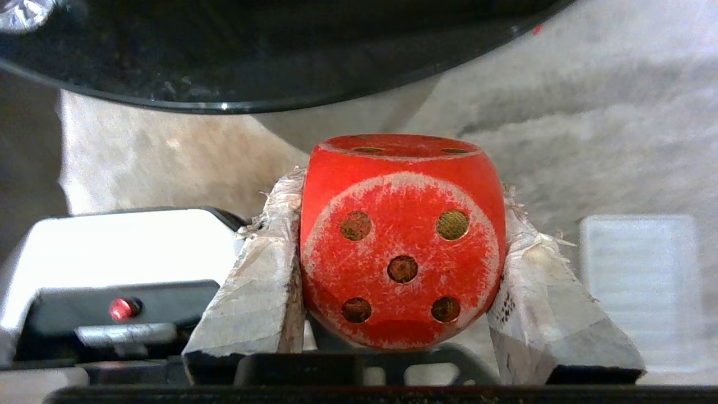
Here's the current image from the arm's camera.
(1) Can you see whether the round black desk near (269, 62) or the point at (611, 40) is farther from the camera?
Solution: The point at (611, 40)
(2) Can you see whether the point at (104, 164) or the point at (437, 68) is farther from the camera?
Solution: The point at (104, 164)
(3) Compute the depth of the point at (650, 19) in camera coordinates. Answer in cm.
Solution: 68.3 centimeters
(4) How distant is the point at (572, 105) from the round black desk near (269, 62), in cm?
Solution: 62.8 centimeters
